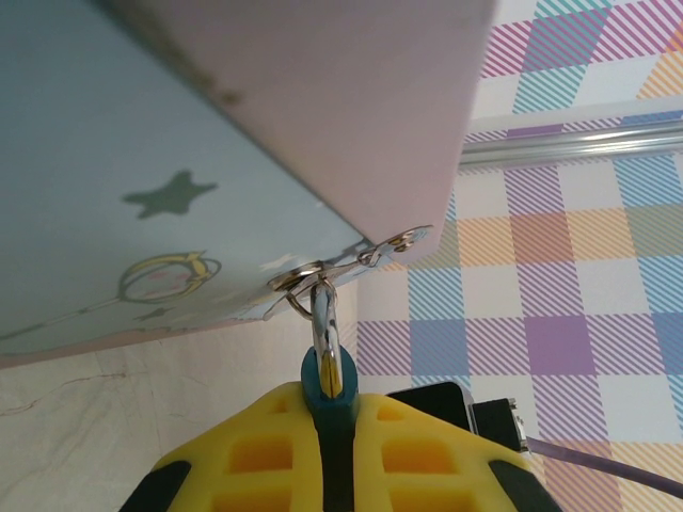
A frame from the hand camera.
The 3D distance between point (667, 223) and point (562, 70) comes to 11.7 inches.
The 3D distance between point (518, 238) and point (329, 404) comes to 27.2 inches.
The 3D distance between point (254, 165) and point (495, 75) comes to 25.1 inches.
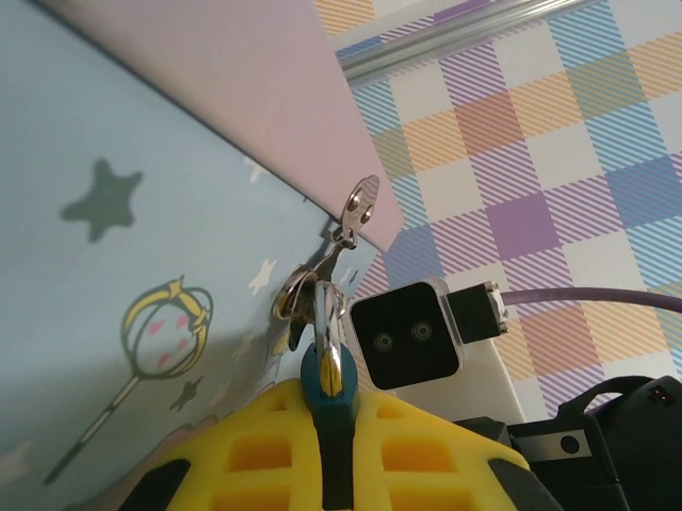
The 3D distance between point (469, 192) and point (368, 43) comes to 11.7 inches.
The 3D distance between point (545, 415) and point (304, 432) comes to 25.2 inches.
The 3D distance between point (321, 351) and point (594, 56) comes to 30.0 inches.
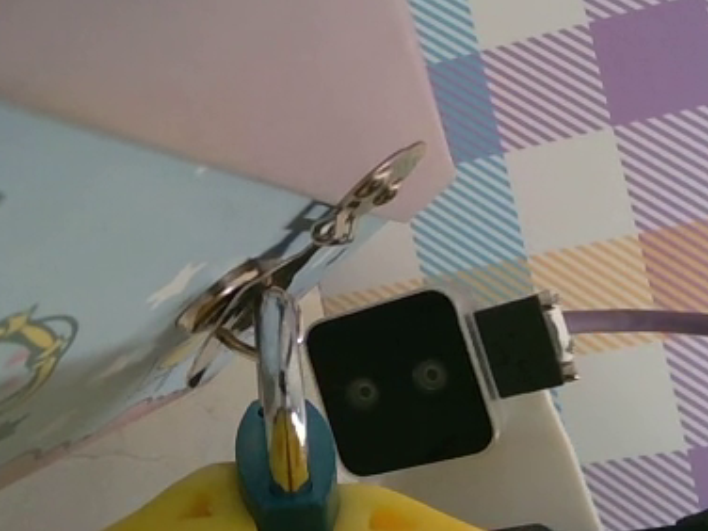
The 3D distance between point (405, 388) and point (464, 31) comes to 19.8 inches.
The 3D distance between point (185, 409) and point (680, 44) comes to 19.8 inches.
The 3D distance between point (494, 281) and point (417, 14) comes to 9.3 inches.
